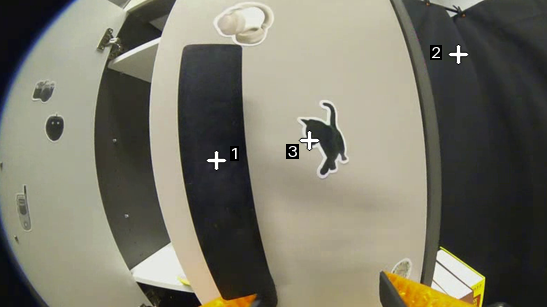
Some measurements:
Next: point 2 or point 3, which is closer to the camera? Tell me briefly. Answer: Point 3.
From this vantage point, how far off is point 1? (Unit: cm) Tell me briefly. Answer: About 10.7 centimetres from the camera.
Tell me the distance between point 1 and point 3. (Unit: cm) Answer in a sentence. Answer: I'd say 6.0 centimetres.
